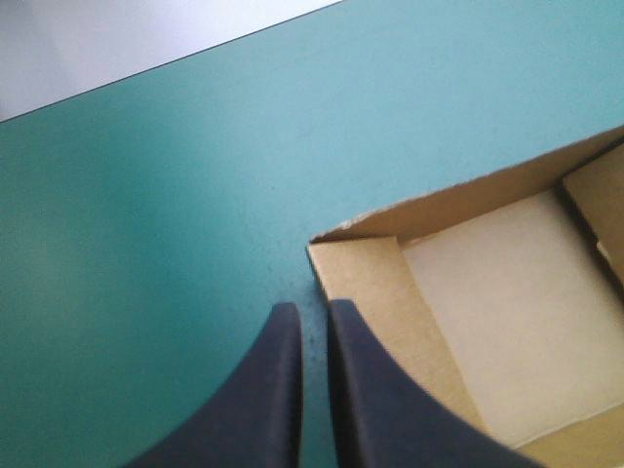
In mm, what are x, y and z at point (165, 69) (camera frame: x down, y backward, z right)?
(-136, -469, -138)

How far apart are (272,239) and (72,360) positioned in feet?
0.59

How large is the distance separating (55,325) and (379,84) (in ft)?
1.13

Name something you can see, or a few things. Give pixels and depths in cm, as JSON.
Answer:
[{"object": "box", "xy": [507, 293], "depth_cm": 37.1}]

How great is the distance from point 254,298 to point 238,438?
0.32 metres

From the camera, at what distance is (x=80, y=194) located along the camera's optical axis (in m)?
0.42

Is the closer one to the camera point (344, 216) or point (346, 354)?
point (346, 354)

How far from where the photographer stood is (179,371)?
14.52 inches

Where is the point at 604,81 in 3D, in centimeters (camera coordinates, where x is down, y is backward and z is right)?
(-11.7, -44.4, 27.0)

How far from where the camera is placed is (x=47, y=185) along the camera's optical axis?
1.407 ft

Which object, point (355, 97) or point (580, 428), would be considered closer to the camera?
point (580, 428)

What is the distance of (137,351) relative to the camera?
376 millimetres

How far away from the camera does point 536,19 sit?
47.4cm

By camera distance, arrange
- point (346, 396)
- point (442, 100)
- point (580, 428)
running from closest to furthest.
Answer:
point (346, 396) → point (580, 428) → point (442, 100)

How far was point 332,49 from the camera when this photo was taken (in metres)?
0.47

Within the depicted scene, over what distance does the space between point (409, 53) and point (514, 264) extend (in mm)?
221

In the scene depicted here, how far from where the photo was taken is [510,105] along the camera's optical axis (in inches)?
17.31

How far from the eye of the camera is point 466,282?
376mm
